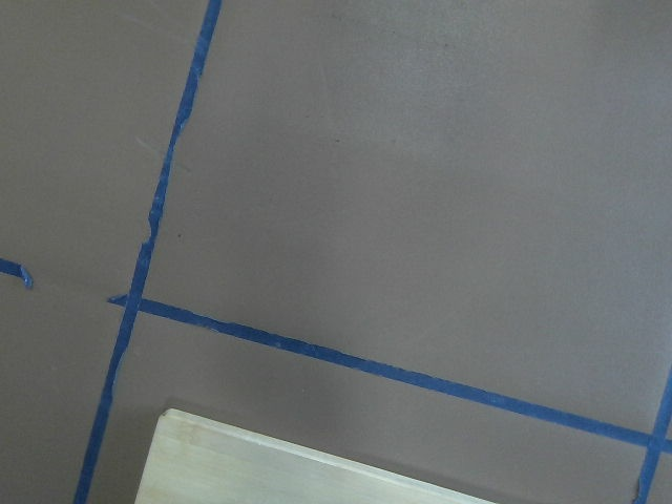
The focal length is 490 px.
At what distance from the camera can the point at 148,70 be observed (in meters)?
0.37

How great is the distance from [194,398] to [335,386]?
0.11m

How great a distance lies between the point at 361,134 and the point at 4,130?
0.27 metres

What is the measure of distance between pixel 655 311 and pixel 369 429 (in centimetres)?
23.1

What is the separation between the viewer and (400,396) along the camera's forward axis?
364 mm

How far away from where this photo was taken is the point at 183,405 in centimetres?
36.7

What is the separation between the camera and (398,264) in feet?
1.20

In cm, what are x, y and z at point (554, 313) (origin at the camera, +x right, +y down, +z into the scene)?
(16.2, 4.7, 36.2)

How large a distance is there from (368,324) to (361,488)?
119 millimetres

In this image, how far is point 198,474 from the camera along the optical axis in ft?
1.16

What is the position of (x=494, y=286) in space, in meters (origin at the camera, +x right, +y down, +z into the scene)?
(0.117, 0.027, 0.363)

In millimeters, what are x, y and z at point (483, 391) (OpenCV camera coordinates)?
(109, 105, 363)

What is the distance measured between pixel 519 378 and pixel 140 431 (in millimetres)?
288

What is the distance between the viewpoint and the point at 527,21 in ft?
1.19

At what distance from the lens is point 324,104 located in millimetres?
365

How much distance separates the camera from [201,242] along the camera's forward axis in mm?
367

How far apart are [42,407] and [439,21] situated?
42.0cm

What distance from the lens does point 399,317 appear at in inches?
14.34
